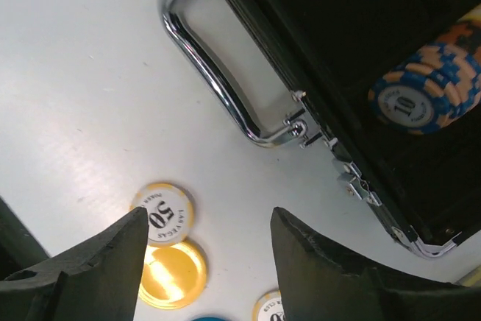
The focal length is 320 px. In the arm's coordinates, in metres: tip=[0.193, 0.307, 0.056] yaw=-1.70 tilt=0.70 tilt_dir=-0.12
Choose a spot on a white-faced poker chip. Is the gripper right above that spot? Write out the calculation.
White-faced poker chip: at (165, 202)
Going straight down, the gripper lands at: (210, 188)
Offset right in the picture ≈ -0.027 m
Offset up in the picture ≈ -0.010 m
Picture right, in the arm's axes = (cos(yaw), sin(yaw)) = (cos(-1.70), sin(-1.70)) = (-0.129, -0.992)
Picture up, in the arm's axes = (-sin(yaw), cos(yaw)) = (0.992, -0.129)
Move = offset right * picture right + offset up * picture up = -0.027 * (-0.129, -0.992) + (-0.010) * (0.992, -0.129) = (-0.006, 0.028) m
New position = tip + move = (0.193, 0.307) + (-0.006, 0.028) = (0.187, 0.335) m
Distance to move = sqrt((-0.006)^2 + 0.028^2) = 0.029 m
Lined up (within 0.02 m)? 0.029 >= 0.02, so no
